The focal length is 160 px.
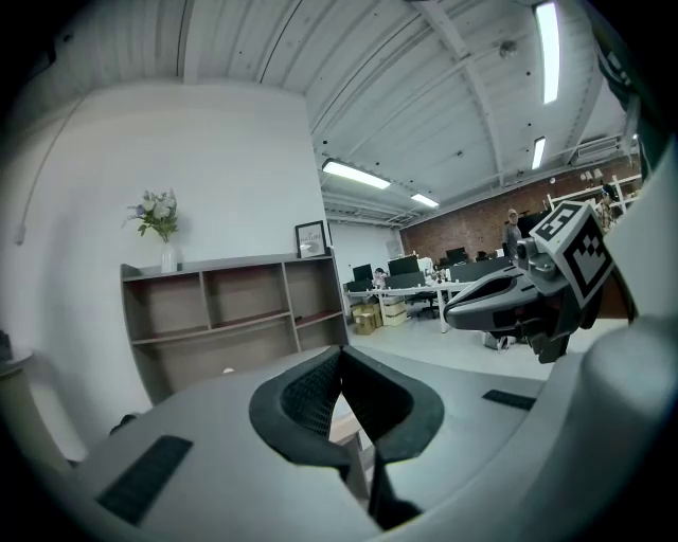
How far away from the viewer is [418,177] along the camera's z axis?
2.946 metres

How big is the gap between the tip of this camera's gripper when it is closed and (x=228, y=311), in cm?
67.5

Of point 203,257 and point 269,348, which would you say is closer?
point 203,257

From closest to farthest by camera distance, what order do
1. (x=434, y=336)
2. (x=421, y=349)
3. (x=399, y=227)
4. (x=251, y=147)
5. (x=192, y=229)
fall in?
(x=192, y=229), (x=251, y=147), (x=421, y=349), (x=434, y=336), (x=399, y=227)

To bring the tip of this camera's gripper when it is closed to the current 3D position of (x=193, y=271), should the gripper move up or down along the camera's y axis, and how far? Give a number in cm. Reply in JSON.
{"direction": "up", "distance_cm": 5.3}

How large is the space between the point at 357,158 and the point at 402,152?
29.54 inches

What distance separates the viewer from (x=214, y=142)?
22.93 inches

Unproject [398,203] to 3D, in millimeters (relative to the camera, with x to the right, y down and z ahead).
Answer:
(1704, -1909, 4150)

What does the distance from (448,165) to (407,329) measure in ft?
11.065

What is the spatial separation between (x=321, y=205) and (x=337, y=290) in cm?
52.9

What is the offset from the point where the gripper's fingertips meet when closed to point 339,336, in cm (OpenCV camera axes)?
(-0.1, 28.1, 68.4)

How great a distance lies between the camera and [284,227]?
0.779m

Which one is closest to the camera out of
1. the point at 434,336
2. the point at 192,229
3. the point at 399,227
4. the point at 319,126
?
the point at 192,229

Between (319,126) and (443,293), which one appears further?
(443,293)

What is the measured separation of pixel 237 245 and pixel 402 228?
5.685 metres

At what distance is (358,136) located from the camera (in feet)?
5.700

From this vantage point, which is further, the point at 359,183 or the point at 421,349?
the point at 359,183

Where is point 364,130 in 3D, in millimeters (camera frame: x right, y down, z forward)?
(344, -1810, 1651)

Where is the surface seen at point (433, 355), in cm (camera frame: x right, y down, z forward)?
(117.8, 103.3, 167.4)

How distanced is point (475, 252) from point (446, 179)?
2528mm

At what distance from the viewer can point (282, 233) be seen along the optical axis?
0.769 metres

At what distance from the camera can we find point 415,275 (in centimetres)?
251.7

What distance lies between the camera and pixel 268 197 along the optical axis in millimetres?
746

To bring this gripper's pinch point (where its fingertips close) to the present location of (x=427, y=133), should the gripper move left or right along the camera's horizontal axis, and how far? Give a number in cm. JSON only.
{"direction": "right", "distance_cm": 128.6}

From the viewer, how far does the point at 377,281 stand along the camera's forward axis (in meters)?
3.382

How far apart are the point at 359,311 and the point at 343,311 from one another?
2.621m

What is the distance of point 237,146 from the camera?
66.0cm
